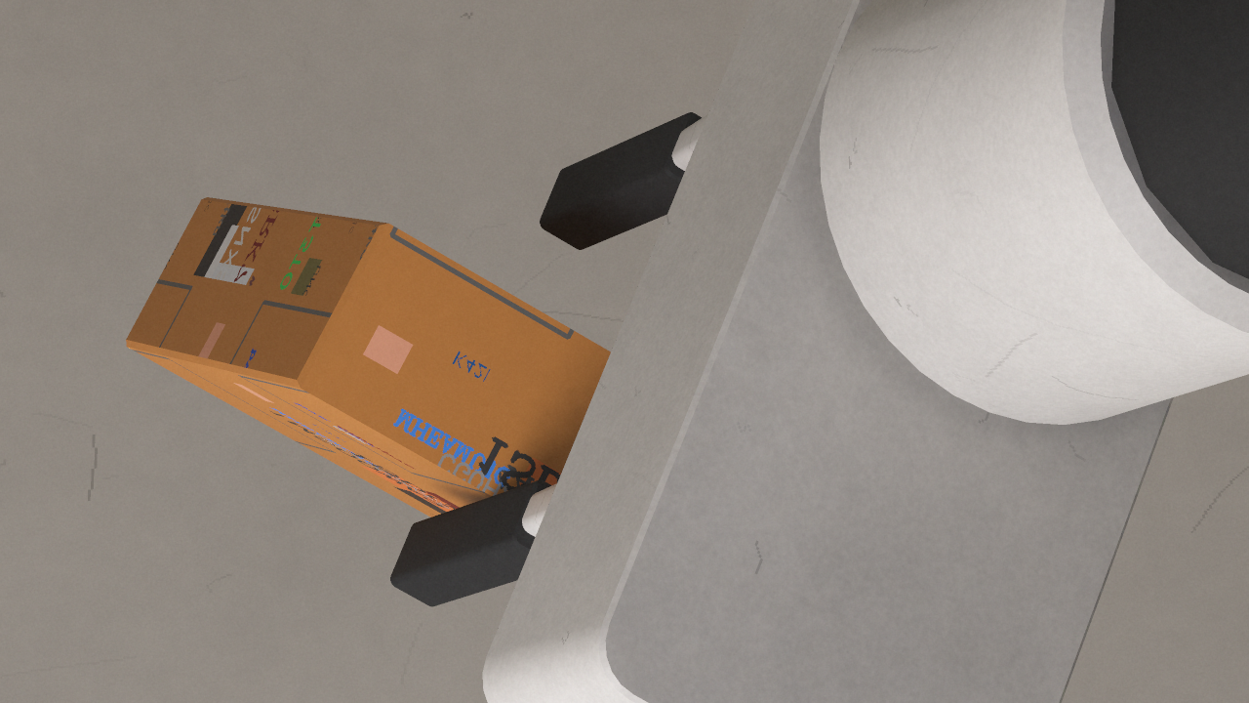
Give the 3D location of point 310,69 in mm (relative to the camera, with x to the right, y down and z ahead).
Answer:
(-76, -68, 1407)

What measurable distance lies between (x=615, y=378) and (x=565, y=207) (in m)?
0.126

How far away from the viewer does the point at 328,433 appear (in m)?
0.821

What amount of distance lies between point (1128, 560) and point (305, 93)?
0.249 metres

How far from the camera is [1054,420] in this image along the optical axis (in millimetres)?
682

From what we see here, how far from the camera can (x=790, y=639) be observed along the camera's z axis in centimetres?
66.7

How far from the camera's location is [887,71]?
66.5cm

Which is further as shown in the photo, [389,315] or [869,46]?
[389,315]

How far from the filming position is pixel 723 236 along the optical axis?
2.244 feet

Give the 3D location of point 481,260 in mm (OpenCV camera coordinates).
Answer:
(-33, -21, 1354)

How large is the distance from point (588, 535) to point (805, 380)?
3.1 centimetres

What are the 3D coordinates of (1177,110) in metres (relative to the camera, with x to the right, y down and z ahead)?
(0.059, -0.026, 0.619)

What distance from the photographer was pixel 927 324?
668 millimetres

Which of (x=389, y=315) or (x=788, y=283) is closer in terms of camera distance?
(x=788, y=283)

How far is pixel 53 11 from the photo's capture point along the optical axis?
1425 mm

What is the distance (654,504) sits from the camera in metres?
0.662

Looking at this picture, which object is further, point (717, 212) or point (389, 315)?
point (389, 315)

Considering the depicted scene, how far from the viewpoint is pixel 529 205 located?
4.488ft

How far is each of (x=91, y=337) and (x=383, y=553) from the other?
0.100 metres

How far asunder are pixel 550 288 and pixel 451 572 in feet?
1.840

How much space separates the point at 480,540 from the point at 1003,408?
4.70 inches
